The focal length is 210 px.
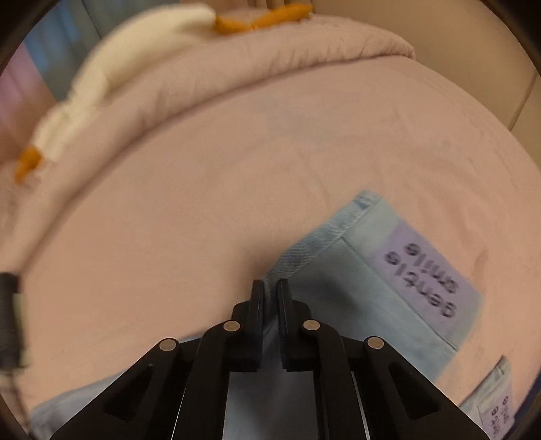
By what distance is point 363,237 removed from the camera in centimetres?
15.3

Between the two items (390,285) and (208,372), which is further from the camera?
(390,285)

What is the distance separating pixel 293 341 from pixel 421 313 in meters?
0.12

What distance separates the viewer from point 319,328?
3.16 inches

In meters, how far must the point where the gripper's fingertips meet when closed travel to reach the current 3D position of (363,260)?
0.07

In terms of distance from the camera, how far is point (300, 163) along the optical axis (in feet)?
0.62

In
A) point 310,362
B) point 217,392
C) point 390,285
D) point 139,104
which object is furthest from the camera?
point 139,104

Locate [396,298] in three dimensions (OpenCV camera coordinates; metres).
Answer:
(0.095, 0.049, 0.131)

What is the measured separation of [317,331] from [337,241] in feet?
0.29

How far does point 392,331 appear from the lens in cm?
12.3

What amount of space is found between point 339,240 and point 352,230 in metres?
0.01

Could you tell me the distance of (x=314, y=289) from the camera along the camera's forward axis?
0.14 meters

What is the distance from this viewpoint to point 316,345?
7.3cm

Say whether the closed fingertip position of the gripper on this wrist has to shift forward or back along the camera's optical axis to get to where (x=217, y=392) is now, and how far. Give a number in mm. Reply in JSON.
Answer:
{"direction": "back", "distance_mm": 80}

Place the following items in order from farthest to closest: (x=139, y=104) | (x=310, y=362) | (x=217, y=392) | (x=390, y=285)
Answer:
1. (x=139, y=104)
2. (x=390, y=285)
3. (x=310, y=362)
4. (x=217, y=392)

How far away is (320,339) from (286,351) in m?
0.01

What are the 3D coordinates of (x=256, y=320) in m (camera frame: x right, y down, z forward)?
(-0.006, 0.039, 0.087)

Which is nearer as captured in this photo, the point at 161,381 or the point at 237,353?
the point at 161,381

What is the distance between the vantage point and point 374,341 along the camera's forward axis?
70 mm

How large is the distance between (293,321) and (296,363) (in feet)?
0.07

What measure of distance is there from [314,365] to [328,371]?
0.048 ft

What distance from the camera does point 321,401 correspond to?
4.7 cm

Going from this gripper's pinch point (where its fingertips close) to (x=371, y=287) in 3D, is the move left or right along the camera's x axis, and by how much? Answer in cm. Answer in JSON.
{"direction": "right", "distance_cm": 7.2}

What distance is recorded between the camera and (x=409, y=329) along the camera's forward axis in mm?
121

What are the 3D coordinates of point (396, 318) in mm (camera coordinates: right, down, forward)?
(94, 64, 126)

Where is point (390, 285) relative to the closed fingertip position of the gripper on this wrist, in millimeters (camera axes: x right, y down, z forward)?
(89, 3, 6)

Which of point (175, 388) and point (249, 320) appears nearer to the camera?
point (175, 388)
